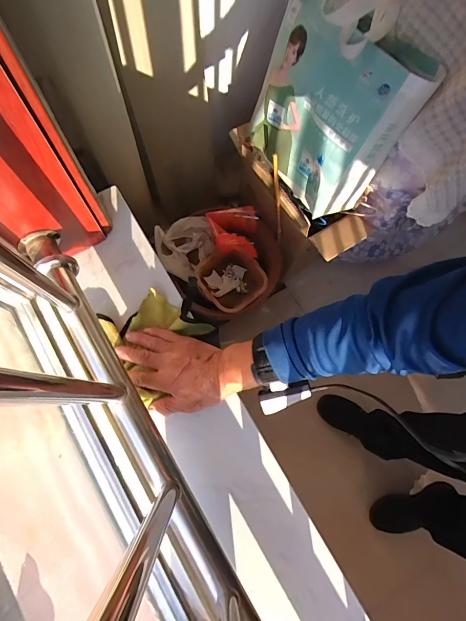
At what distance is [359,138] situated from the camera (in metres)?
0.685

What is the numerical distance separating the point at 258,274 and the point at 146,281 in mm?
570

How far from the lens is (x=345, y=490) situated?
2.383 m

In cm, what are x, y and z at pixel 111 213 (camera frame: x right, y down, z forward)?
(-19.7, -15.8, 57.4)

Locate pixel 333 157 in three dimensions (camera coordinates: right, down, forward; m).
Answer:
(0.210, -0.320, 0.739)

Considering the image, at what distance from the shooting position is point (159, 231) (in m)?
1.011

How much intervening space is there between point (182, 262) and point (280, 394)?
0.716m

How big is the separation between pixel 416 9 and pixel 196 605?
3.149 ft

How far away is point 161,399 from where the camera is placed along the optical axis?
483 mm

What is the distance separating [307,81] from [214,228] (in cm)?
43.0

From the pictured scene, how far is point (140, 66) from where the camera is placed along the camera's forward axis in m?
0.847

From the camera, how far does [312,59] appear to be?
670 millimetres

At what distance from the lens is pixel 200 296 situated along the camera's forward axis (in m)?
1.076

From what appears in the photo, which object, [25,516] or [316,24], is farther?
[316,24]

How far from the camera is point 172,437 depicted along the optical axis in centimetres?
49.5

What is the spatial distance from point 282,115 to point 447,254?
1.100 metres

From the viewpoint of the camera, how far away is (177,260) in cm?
107.7

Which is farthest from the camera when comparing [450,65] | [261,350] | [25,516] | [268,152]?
[268,152]

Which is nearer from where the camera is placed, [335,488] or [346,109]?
[346,109]

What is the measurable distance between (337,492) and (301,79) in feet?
8.146

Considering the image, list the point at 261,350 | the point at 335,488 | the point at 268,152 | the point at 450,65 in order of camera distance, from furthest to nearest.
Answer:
the point at 335,488 > the point at 268,152 > the point at 450,65 > the point at 261,350

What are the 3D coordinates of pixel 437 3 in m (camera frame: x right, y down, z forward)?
(0.336, -0.505, 0.581)
